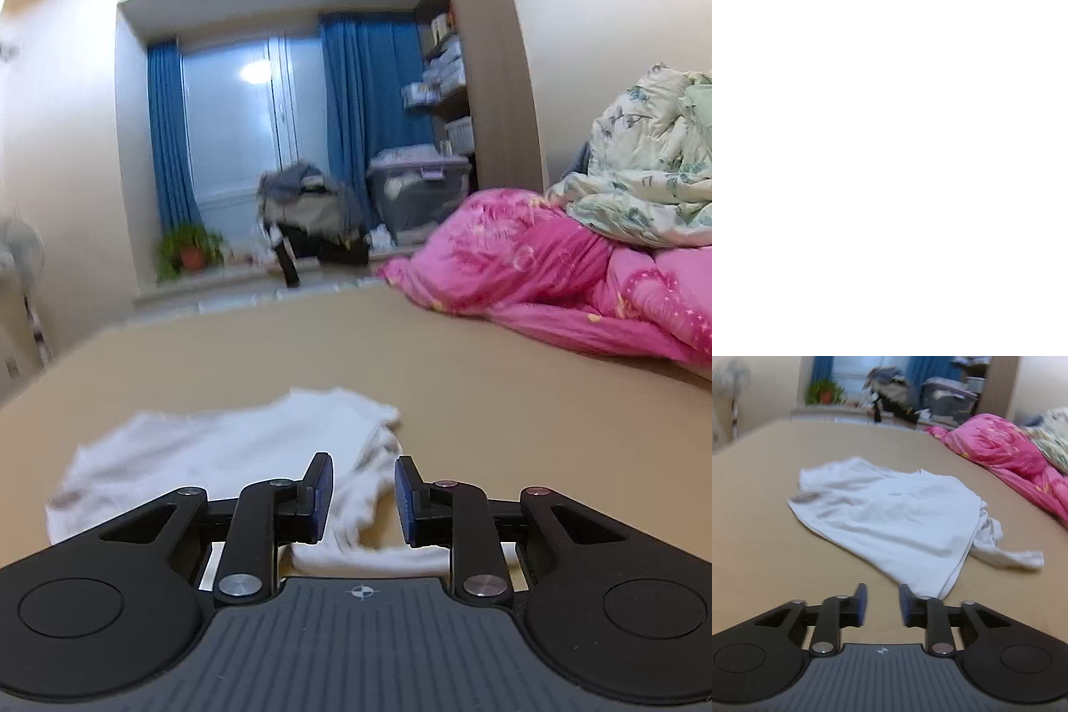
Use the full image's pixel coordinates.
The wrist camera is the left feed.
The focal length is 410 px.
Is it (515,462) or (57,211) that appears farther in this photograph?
(57,211)

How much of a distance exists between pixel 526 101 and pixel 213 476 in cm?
234.8

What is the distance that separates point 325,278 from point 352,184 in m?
0.81

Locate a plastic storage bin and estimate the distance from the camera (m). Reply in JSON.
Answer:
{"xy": [417, 189], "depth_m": 2.022}

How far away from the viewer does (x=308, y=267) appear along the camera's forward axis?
6.675 feet

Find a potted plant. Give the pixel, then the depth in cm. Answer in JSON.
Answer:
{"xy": [190, 252], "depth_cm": 222.4}

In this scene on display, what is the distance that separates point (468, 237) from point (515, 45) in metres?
1.65

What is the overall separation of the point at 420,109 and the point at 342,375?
7.893 ft

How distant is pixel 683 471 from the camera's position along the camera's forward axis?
1.222ft

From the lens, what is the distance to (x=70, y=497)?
16.78 inches

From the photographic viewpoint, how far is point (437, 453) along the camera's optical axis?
506 millimetres

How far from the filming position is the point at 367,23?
2168mm

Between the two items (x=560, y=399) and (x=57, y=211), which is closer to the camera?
(x=560, y=399)

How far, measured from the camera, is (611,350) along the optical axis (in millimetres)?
694

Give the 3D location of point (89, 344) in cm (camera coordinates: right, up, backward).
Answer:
(-95.9, 4.6, -127.4)

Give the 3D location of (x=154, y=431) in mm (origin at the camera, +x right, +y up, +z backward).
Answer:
(-287, -105, -534)

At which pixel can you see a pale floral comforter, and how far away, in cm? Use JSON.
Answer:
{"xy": [689, 160], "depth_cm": 66.0}

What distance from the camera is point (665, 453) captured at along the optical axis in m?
0.41

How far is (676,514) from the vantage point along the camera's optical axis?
0.32 m

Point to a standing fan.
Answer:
(10,255)

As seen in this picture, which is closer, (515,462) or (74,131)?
(515,462)
